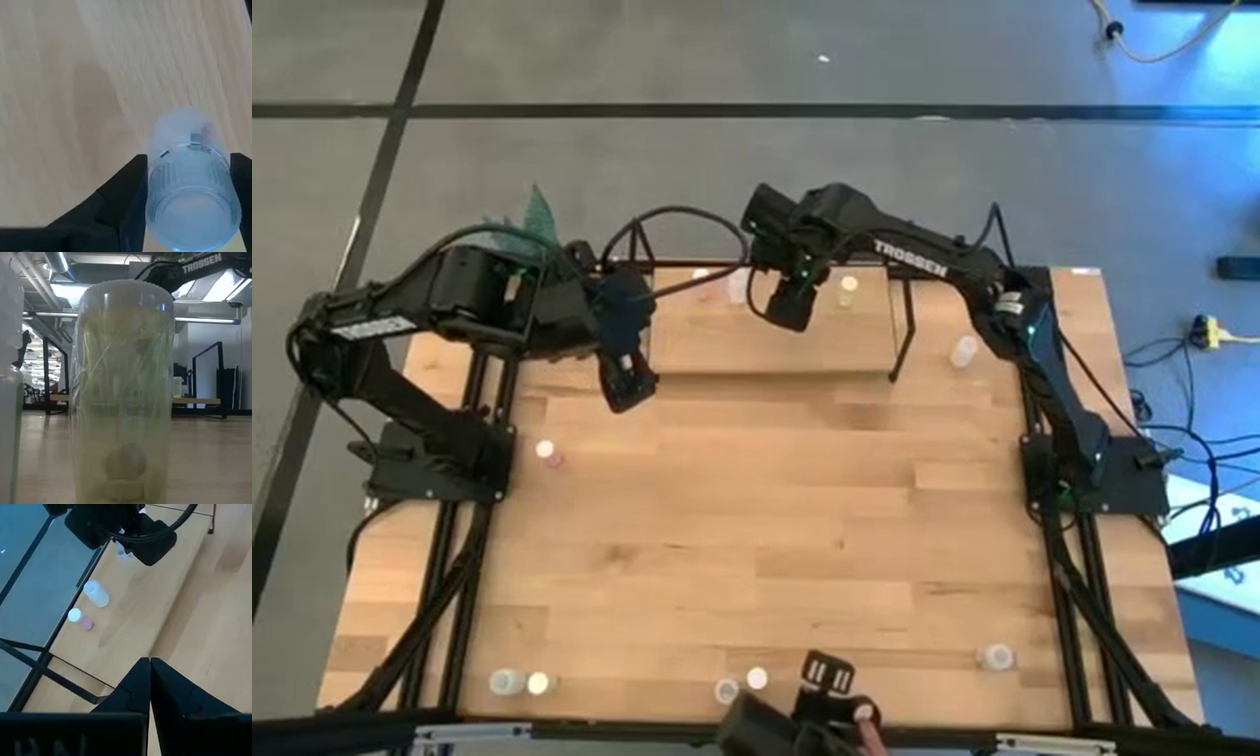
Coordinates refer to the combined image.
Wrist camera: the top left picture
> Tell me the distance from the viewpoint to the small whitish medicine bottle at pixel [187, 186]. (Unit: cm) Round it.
around 9 cm
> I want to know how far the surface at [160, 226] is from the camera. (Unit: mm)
around 89 mm
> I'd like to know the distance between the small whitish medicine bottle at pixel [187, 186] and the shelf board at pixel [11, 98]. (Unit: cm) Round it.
around 12 cm
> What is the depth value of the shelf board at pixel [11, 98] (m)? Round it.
around 0.16 m
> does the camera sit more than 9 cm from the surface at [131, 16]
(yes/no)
yes
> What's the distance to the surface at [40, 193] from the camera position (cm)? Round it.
around 18 cm
